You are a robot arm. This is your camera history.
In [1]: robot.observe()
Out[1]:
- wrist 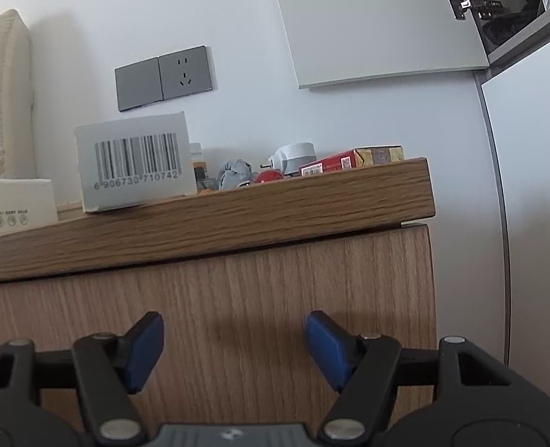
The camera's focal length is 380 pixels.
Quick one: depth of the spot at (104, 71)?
about 0.602 metres

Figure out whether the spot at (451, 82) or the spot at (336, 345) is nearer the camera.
the spot at (336, 345)

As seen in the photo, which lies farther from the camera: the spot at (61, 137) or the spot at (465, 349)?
the spot at (61, 137)

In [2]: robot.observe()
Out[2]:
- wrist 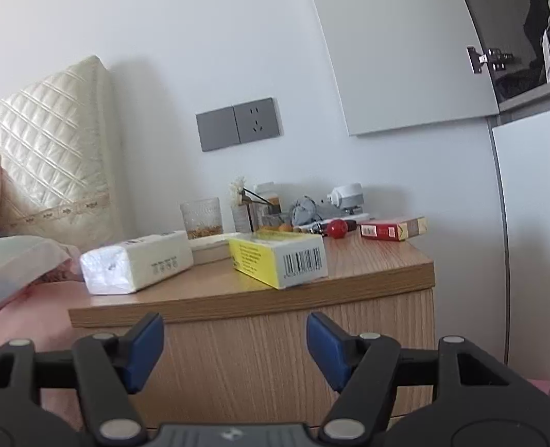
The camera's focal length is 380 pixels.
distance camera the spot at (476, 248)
about 0.754 metres

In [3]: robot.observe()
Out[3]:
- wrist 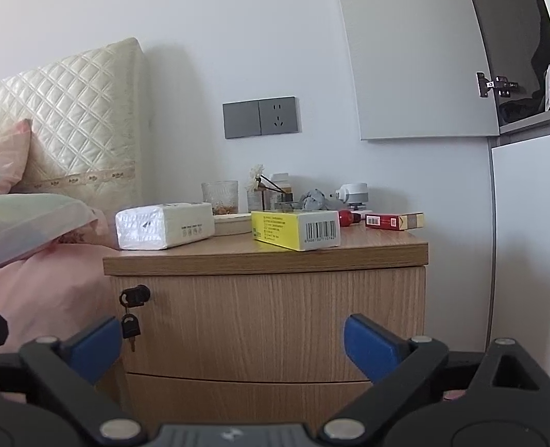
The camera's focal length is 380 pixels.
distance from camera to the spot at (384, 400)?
about 0.066 metres

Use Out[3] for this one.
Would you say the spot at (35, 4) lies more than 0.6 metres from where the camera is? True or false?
true

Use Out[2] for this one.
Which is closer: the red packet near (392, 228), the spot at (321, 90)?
the red packet near (392, 228)

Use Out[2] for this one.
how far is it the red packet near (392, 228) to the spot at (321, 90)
about 0.418 metres

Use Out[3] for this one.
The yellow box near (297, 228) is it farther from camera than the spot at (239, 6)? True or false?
false

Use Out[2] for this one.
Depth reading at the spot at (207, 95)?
about 0.786 metres

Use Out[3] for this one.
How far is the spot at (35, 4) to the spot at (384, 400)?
about 1.326 metres

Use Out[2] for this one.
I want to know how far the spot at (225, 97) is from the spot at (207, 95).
about 0.041 metres

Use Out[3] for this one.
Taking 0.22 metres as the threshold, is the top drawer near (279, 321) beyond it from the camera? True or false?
true

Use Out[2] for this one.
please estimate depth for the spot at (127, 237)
about 0.761 metres

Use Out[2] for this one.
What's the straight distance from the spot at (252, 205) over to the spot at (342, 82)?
about 0.309 metres

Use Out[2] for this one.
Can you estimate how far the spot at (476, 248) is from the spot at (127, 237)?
about 0.750 metres

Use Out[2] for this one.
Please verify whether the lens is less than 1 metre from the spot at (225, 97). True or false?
true

